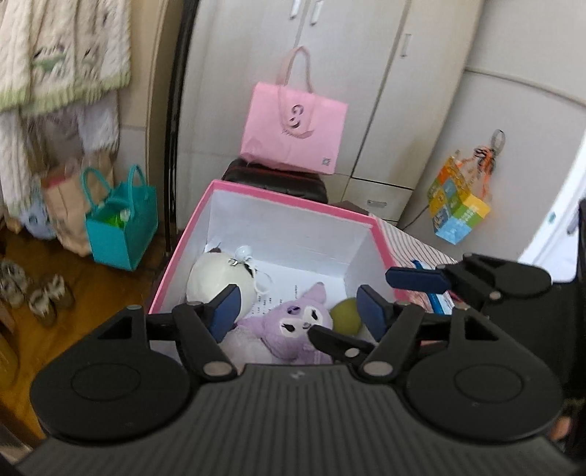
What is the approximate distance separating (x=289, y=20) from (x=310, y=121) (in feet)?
1.208

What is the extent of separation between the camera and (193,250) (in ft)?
0.869

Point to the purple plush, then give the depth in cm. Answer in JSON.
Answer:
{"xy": [293, 326], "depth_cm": 26.0}

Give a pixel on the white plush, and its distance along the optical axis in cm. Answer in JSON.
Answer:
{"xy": [216, 275], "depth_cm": 24.5}

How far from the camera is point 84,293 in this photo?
2.867 ft

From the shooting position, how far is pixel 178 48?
55.3 centimetres

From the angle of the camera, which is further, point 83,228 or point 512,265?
point 83,228

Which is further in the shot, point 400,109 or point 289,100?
point 400,109

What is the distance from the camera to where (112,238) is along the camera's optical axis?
758mm

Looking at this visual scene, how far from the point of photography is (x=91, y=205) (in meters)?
0.775

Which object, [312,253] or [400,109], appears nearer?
[312,253]

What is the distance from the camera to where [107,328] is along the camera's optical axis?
2.88 inches

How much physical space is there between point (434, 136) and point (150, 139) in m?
1.231

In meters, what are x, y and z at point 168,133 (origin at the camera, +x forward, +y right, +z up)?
(0.693, -0.367, 0.265)

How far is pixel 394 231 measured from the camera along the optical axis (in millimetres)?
567

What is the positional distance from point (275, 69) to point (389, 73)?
0.427 meters

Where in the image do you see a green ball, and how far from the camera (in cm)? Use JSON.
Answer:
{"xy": [346, 315], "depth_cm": 29.0}

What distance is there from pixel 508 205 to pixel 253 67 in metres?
0.951

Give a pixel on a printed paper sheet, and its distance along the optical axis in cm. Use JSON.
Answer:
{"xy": [282, 293], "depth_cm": 33.8}

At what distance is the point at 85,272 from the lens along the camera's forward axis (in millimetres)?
946

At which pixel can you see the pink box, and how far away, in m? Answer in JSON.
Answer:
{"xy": [293, 205], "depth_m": 0.322}

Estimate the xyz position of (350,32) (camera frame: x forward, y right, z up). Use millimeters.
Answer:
(767, 187, 671)
